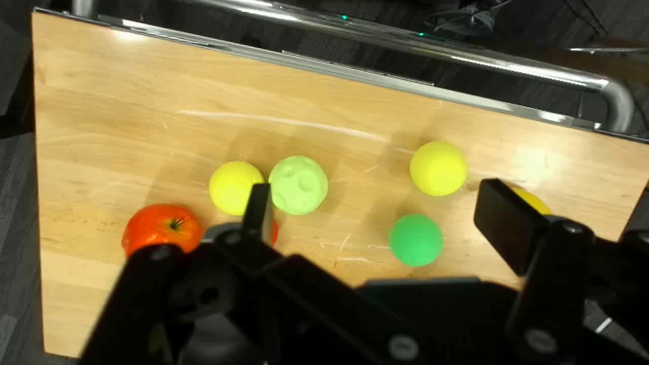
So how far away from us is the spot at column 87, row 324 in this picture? 508 millimetres
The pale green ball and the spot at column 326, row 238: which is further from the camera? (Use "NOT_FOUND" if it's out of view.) The spot at column 326, row 238
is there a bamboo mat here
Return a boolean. False
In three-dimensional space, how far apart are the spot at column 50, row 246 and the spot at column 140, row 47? 286 millimetres
